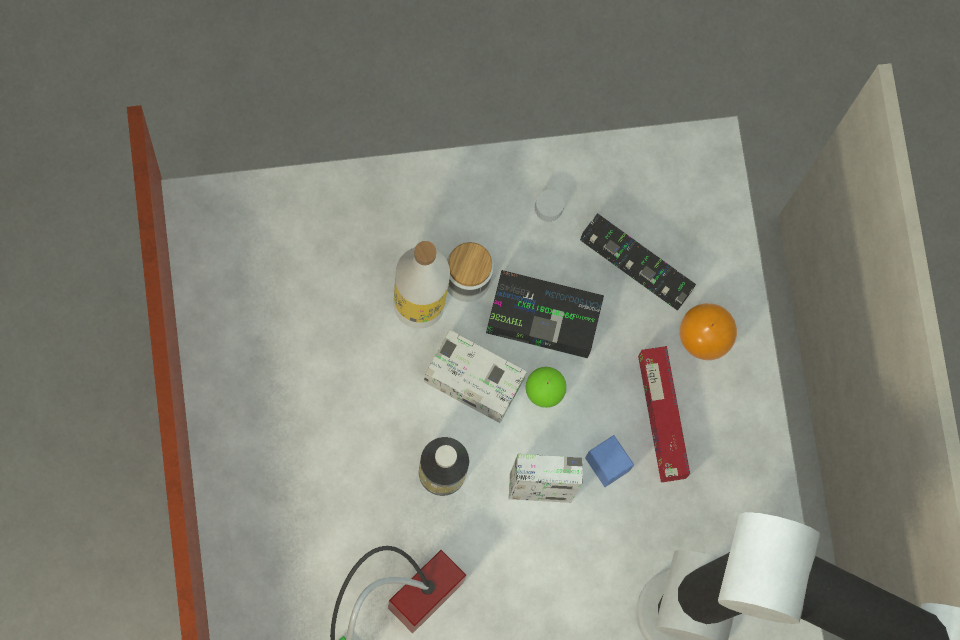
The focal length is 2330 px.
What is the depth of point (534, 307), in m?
3.385
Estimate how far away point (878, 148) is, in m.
3.456
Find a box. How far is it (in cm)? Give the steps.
Location: (545, 478)
Opposite edges: (510, 476), (582, 480)
Size in the image = sqrt((582 - 510)**2 + (480 - 476)**2) = 72 px
Actual size ~ 9.9 cm
Depth = focal length * actual size / size in the image = 2330 * 9.9 / 72 = 320.4 cm
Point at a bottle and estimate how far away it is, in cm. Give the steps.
Location: (443, 466)
Opposite edges: (419, 466), (468, 466)
Size in the image = 468 - 419 = 49 px
Actual size ~ 6.9 cm
Depth = focal length * actual size / size in the image = 2330 * 6.9 / 49 = 328.1 cm
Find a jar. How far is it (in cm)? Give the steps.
Location: (469, 271)
Opposite edges: (450, 272), (492, 272)
Size in the image = 492 - 450 = 42 px
Actual size ~ 6.0 cm
Depth = focal length * actual size / size in the image = 2330 * 6.0 / 42 = 332.9 cm
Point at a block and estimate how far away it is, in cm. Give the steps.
Location: (609, 461)
Opposite edges: (598, 445), (619, 476)
Size in the image = sqrt((619 - 598)**2 + (476 - 445)**2) = 37 px
Actual size ~ 5.3 cm
Depth = focal length * actual size / size in the image = 2330 * 5.3 / 37 = 333.8 cm
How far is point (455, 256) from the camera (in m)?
3.344
